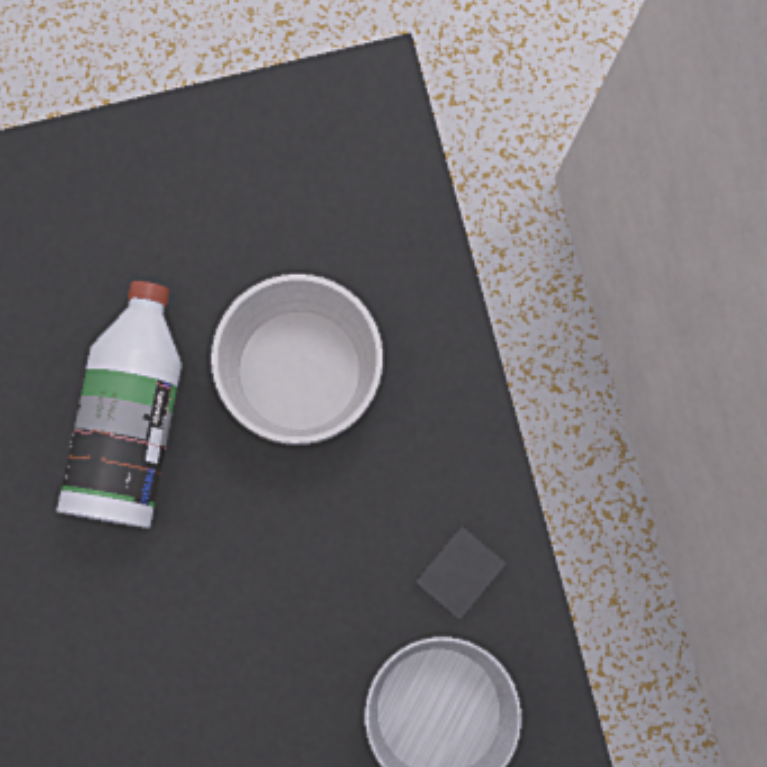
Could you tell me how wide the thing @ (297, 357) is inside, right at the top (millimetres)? About 118 mm
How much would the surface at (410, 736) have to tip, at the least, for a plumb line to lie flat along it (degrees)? About 90 degrees
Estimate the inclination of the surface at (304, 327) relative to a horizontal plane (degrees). About 0 degrees
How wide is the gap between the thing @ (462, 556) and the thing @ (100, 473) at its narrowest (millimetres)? About 205 mm
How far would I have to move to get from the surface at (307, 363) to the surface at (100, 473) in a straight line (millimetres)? About 186 mm
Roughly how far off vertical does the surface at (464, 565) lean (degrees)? About 90 degrees
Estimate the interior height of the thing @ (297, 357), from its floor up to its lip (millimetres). About 59 mm
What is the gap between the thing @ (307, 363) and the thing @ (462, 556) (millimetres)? About 116 mm
